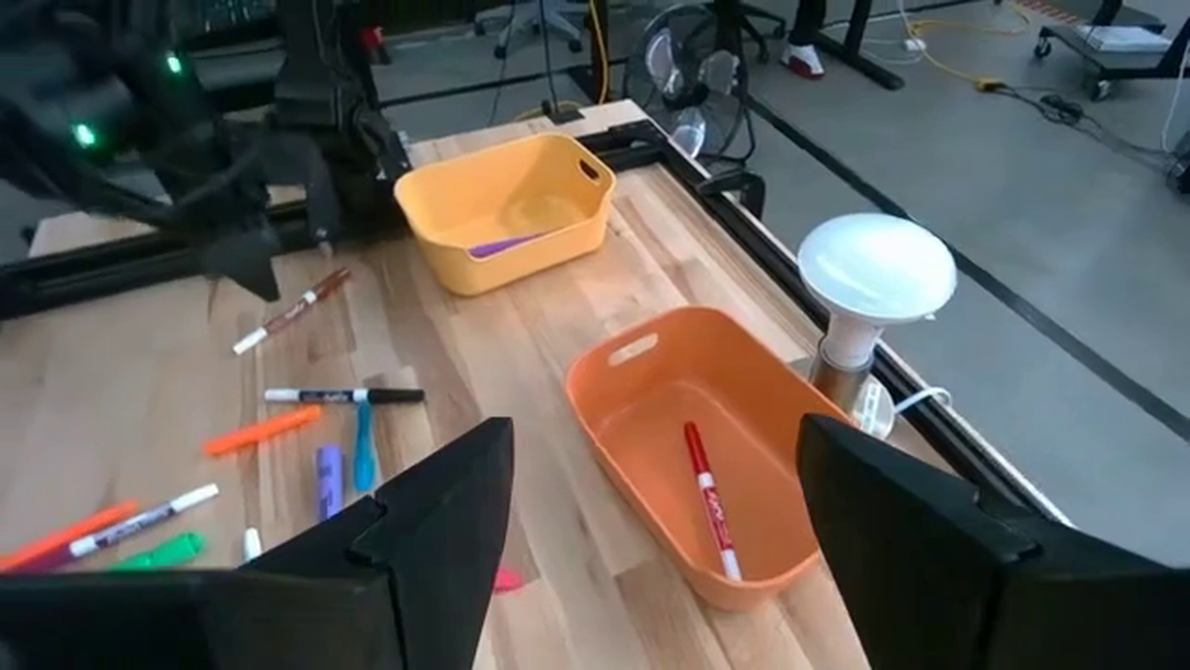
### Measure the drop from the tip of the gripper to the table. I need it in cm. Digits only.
31.2

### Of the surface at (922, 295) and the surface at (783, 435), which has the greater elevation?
surface at (922, 295)

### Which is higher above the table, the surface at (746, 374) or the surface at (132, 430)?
surface at (746, 374)

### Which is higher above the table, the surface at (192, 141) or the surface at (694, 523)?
surface at (192, 141)

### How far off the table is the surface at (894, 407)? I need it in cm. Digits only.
1.8

